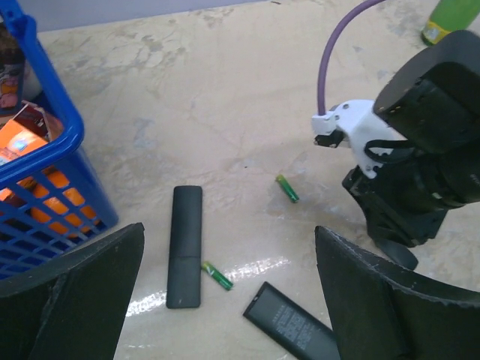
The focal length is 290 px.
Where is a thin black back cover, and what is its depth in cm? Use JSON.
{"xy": [294, 329], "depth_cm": 31.5}
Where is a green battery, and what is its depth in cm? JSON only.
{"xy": [207, 266], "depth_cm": 34.4}
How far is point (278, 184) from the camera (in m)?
0.410
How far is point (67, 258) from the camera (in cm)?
9.5
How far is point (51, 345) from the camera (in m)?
0.075
